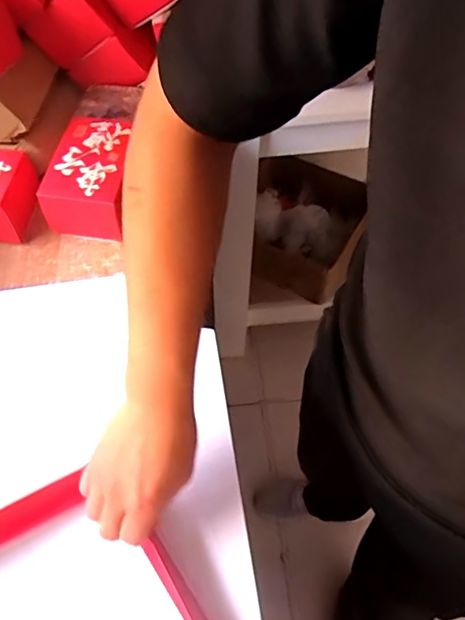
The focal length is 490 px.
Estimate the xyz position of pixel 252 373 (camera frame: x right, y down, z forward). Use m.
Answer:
(0.051, 0.169, 1.293)

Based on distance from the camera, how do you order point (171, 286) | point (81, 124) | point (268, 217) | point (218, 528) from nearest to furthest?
1. point (171, 286)
2. point (218, 528)
3. point (81, 124)
4. point (268, 217)

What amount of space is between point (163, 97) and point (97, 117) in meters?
0.331

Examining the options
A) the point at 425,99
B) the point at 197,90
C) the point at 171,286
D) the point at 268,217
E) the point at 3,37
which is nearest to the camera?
the point at 425,99

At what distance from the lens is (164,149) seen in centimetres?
31.3

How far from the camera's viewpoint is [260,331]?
129.7 centimetres

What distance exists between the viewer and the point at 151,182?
1.052ft

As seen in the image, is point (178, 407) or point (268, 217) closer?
point (178, 407)

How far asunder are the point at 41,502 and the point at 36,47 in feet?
1.646

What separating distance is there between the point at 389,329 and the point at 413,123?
12.7 centimetres

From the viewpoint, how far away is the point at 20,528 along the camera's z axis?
14.98 inches

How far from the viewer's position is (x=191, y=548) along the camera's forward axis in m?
0.400

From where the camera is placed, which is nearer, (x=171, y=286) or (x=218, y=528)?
(x=171, y=286)

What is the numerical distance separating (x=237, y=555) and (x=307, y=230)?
967 mm

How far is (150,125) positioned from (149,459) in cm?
22.7

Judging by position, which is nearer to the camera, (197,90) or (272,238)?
(197,90)

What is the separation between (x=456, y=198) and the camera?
0.233 m

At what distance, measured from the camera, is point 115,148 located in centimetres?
57.1

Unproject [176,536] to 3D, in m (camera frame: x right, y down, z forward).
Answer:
(-0.048, 0.192, 0.404)

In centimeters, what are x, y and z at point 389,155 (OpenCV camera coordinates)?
(7.5, -7.4, 24.6)

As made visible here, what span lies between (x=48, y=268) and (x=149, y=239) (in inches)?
11.23

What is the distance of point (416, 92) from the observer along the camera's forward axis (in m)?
0.218

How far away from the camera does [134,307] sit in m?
0.342
